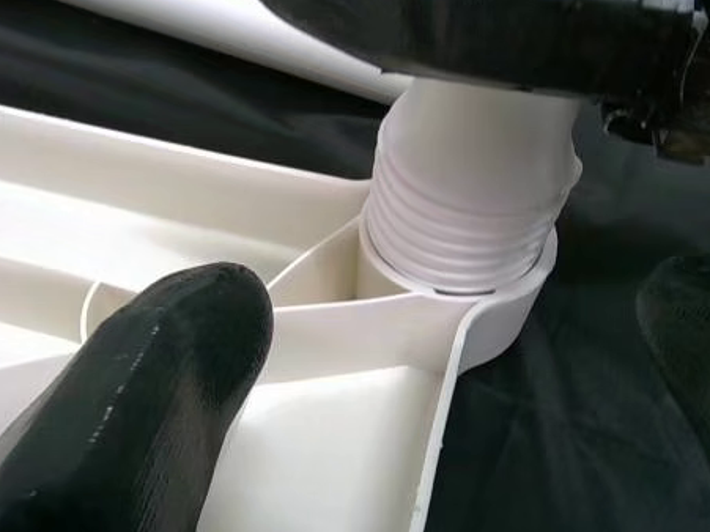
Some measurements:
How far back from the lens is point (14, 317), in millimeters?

Around 169 millimeters.

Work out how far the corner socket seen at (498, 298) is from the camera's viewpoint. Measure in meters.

Around 0.156 meters.

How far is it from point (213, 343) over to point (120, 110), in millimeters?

approx 185 millimeters

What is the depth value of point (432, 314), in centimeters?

The depth is 15.3 centimeters.

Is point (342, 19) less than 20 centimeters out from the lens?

yes

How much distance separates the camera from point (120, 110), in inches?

The depth is 9.4 inches.

